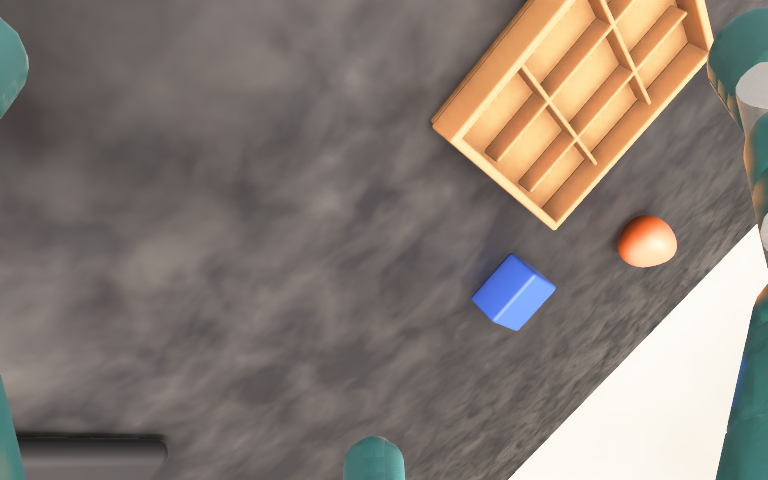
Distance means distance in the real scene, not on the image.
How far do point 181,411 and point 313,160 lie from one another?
17.9 centimetres

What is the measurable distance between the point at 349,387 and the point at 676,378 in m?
0.614

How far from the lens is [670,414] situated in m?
0.863

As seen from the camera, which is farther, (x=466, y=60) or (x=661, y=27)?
(x=661, y=27)

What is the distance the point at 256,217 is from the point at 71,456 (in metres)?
0.157

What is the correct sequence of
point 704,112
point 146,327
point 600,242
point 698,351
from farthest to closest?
point 698,351 > point 600,242 > point 704,112 > point 146,327

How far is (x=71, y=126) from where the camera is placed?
22.3 centimetres

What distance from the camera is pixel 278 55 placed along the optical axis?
0.831 ft

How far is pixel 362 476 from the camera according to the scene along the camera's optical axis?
16.7cm

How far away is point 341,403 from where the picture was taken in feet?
1.545

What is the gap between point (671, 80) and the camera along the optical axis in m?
0.419

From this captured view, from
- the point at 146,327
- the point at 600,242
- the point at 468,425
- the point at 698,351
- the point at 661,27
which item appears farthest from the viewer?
the point at 698,351

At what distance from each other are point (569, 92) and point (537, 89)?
0.051 meters

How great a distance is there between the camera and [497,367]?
609 mm

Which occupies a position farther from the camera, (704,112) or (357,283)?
(704,112)

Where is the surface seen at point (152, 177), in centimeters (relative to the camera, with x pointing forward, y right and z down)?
(25.5, -9.8, -2.6)

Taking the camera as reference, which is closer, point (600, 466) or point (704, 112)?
point (704, 112)

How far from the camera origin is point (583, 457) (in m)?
0.912

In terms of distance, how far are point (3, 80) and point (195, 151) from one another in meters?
0.160

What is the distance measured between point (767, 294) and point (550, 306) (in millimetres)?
538

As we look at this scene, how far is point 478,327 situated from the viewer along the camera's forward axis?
52.7 cm

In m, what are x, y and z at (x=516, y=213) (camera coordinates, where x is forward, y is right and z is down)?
(0.444, 0.098, -0.020)

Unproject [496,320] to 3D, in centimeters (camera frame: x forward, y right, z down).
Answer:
(46.6, 8.7, 6.2)
